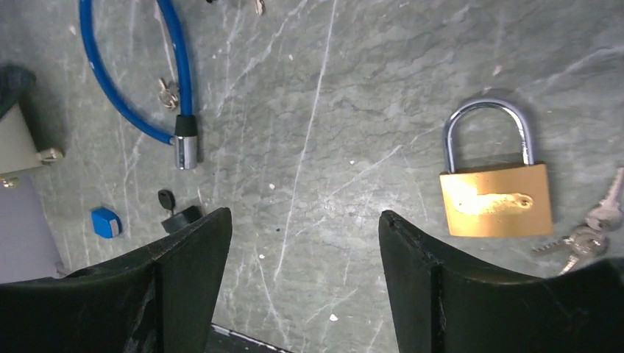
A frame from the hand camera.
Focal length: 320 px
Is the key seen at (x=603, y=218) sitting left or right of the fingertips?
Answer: The key seen at (x=603, y=218)? right.
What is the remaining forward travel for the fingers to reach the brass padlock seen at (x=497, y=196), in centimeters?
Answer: About 5.0cm along the axis.
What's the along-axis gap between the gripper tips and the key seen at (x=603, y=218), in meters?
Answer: 0.031m or so.
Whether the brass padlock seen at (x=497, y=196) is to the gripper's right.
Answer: Yes.
